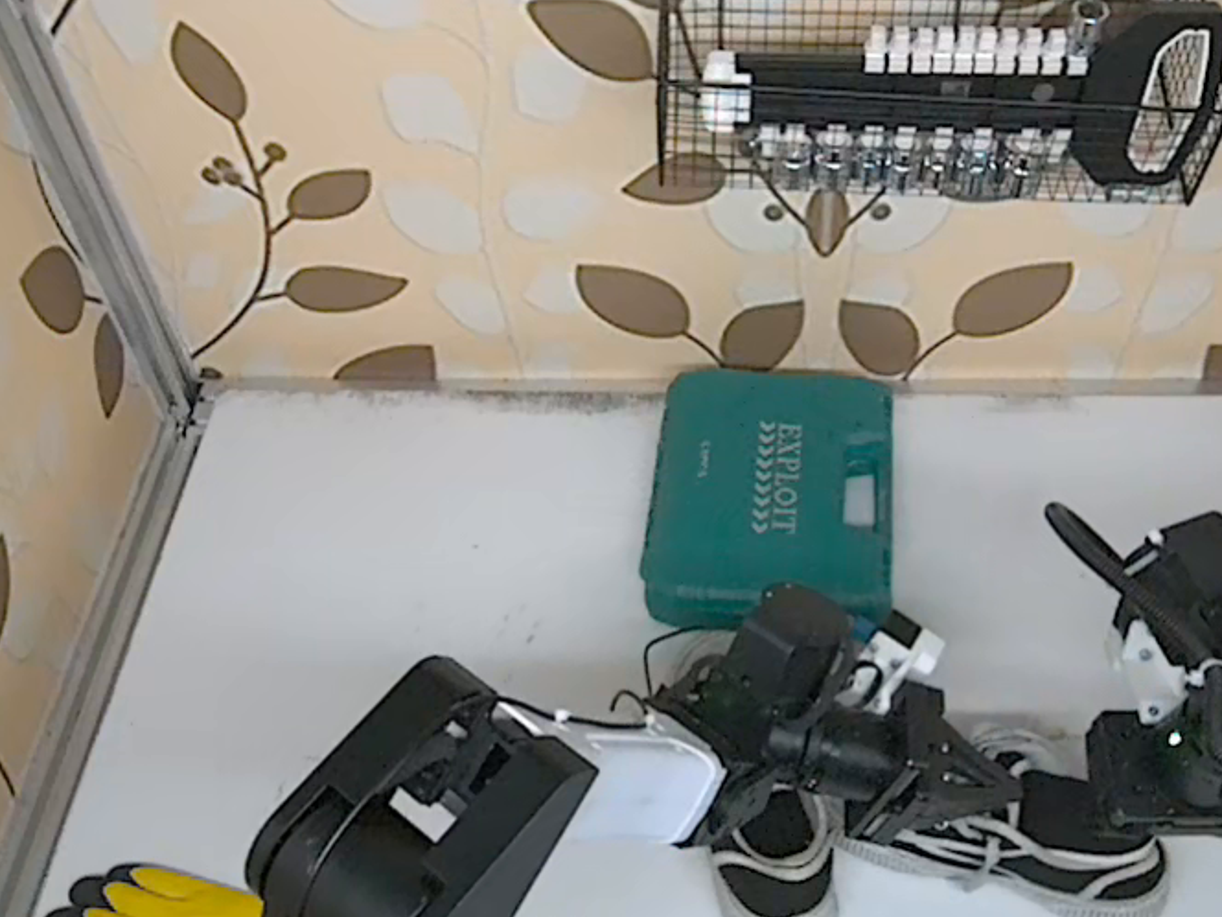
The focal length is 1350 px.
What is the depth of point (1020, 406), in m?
1.224
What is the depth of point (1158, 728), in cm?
75.8
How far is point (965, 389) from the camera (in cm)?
124.4
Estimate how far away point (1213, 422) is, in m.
1.232
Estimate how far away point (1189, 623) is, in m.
0.701
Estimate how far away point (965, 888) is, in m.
0.916
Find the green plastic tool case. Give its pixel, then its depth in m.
(768, 483), 1.092 m
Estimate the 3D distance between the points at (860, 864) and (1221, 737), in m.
0.315
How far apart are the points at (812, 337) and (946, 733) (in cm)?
48.0
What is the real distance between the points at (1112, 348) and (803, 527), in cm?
36.6
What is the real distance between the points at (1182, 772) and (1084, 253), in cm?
56.3
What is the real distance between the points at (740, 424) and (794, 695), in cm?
39.6
